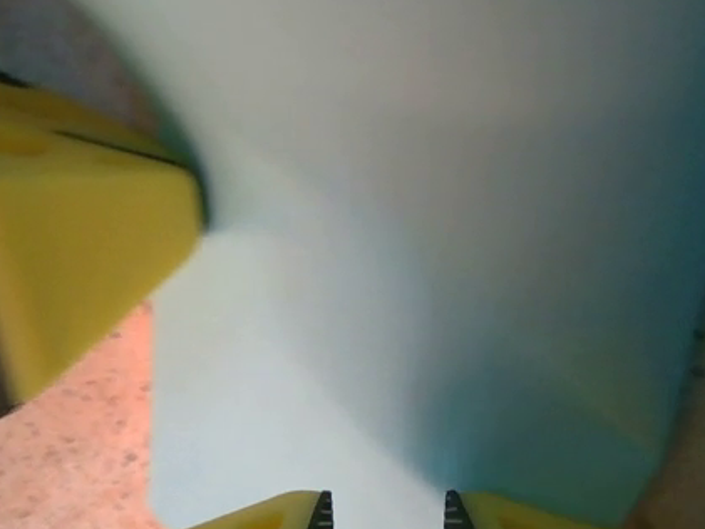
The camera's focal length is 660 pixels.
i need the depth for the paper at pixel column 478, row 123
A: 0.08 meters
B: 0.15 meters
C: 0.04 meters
A
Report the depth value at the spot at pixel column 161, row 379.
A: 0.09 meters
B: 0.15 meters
B
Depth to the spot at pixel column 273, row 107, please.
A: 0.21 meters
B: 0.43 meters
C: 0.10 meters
C
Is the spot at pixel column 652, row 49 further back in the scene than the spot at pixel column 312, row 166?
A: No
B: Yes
A
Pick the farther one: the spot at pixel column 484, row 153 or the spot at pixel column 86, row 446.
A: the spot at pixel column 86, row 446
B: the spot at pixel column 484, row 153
A
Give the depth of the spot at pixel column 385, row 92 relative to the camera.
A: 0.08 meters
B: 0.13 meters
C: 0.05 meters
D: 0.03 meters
A
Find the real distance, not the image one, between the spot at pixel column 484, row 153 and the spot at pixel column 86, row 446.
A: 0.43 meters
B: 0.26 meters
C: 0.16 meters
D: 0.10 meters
C
